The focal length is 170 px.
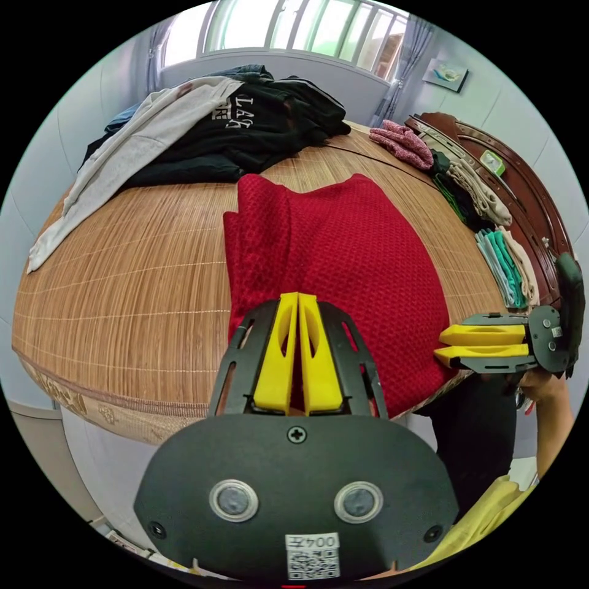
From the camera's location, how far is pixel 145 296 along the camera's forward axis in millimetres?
213

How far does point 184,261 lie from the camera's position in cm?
25.0

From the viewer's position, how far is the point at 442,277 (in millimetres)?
367

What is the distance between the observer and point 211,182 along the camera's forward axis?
350mm

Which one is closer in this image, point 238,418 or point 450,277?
point 238,418

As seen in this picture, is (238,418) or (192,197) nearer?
(238,418)

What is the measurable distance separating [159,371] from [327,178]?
0.612 m

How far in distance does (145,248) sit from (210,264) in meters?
0.159

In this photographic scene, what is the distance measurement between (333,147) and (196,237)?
29.86 inches

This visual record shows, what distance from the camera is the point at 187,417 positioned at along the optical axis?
0.164 m

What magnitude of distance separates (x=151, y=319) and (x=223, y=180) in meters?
0.363

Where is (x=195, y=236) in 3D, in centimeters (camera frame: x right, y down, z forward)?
(-18.8, -11.9, 27.5)

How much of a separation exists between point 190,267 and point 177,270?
0.025 m

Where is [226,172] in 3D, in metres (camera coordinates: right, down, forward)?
(-0.174, -0.316, 0.337)

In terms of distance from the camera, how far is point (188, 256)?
0.839 ft

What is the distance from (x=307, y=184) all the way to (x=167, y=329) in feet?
1.538

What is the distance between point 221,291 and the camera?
0.241m

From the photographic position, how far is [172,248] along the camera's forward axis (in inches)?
10.08

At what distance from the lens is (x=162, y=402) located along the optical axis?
161mm

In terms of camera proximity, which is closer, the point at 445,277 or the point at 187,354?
the point at 187,354

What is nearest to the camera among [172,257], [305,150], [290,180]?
[172,257]

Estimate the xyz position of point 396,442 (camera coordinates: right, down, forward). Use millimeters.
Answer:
(35, 50, 42)

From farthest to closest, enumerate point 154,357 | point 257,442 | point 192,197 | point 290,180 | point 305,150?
point 305,150 > point 290,180 > point 192,197 > point 154,357 > point 257,442
